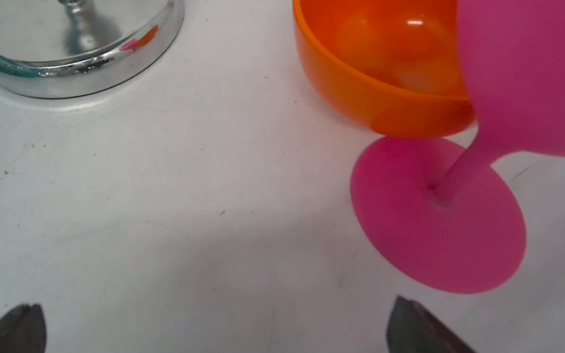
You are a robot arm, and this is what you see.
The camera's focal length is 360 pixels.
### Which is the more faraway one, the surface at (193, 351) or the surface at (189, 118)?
The surface at (189, 118).

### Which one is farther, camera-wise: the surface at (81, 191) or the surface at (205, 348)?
The surface at (81, 191).

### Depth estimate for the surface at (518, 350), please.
Approximately 16.7 cm.

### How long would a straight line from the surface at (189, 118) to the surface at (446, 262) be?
Approximately 14.0 cm.

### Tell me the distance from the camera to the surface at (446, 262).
Approximately 17.9 cm.

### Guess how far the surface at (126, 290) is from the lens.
Approximately 15.6 cm.

